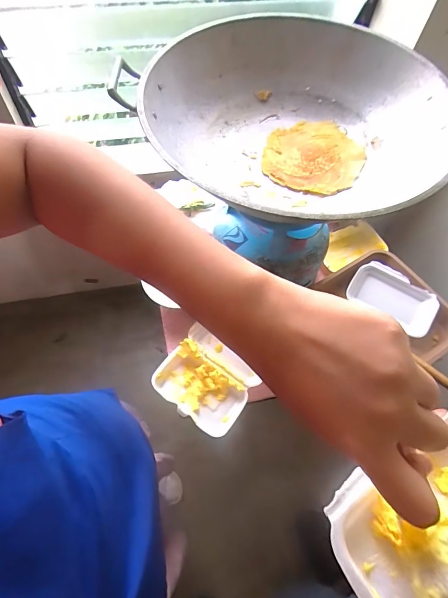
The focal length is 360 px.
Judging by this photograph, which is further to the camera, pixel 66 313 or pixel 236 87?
pixel 66 313

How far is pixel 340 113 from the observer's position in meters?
0.635

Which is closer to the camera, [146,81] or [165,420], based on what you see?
[146,81]

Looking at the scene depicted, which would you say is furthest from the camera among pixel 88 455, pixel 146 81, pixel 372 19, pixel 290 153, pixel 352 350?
pixel 372 19

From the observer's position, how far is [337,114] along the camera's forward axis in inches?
25.03

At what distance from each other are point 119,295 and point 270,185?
1066 millimetres

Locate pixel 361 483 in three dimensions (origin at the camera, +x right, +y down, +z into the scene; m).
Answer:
(0.098, 0.130, 0.274)

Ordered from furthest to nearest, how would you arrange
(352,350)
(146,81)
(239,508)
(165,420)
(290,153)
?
(165,420) → (239,508) → (290,153) → (146,81) → (352,350)

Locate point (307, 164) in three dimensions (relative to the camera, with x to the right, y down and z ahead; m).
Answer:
(0.139, -0.226, 0.584)

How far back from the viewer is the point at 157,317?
147.1cm

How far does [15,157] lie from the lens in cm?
24.4

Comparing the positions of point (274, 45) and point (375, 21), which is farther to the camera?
point (375, 21)

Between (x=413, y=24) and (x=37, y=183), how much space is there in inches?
43.31

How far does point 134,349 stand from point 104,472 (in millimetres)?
1010

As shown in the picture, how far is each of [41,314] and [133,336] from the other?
1.273 ft

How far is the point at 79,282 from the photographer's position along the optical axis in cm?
140.6

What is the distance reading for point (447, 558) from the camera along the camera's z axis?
24.1cm

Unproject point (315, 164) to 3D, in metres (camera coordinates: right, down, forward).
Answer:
(0.153, -0.226, 0.585)

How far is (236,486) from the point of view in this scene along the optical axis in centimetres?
123.7

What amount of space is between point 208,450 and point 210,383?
664 millimetres

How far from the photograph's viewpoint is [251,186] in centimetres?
55.5

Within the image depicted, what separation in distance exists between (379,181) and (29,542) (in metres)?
0.594

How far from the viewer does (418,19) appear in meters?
0.881
